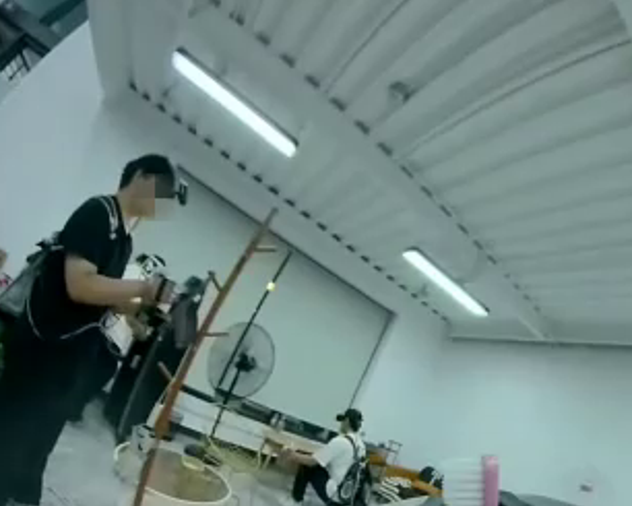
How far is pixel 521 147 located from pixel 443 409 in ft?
11.917

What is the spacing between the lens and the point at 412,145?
89.87 inches

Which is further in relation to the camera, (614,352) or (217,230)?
(217,230)

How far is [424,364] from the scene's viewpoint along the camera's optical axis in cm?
447.3

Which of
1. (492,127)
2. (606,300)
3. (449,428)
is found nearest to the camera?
(492,127)

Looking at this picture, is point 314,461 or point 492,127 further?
point 314,461

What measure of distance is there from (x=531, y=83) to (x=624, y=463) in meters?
3.265

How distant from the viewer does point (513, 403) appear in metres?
2.913

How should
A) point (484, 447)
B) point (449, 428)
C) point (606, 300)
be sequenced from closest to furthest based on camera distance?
point (606, 300)
point (484, 447)
point (449, 428)

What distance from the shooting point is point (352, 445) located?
7.667 ft

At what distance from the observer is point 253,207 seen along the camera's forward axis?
166.51 inches

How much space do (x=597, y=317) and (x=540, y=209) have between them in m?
1.642

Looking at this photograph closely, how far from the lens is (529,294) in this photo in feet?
9.248

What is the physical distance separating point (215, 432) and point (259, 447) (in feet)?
1.738

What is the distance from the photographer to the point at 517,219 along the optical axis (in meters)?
2.188

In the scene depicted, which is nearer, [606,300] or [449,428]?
[606,300]

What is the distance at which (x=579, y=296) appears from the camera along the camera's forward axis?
91.39 inches

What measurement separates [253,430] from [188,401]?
794 millimetres

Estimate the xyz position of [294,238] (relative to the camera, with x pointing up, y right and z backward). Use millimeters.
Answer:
(184, -276, -4319)

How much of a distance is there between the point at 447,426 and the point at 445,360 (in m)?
1.127

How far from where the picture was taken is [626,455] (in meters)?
1.439

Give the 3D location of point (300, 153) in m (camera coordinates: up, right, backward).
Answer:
(0.947, -0.176, -3.253)

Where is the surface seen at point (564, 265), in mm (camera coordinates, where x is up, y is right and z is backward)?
(8, 2123, -2187)
